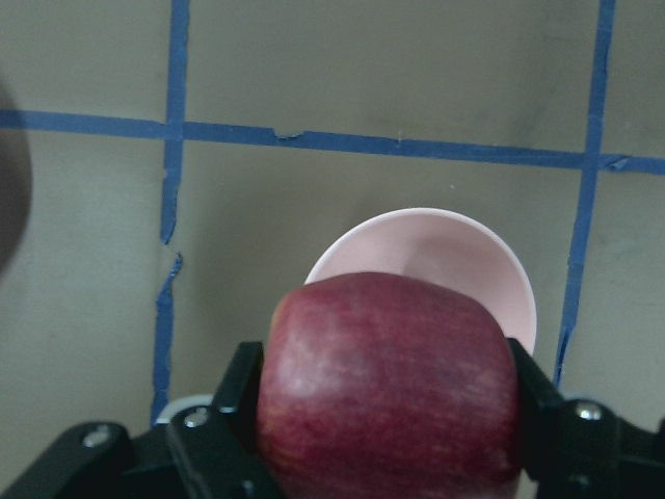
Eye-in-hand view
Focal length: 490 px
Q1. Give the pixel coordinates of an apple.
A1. column 390, row 378

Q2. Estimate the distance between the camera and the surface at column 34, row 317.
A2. around 0.271 meters

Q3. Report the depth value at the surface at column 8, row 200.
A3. around 0.263 meters

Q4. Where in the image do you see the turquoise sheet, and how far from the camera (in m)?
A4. not in view

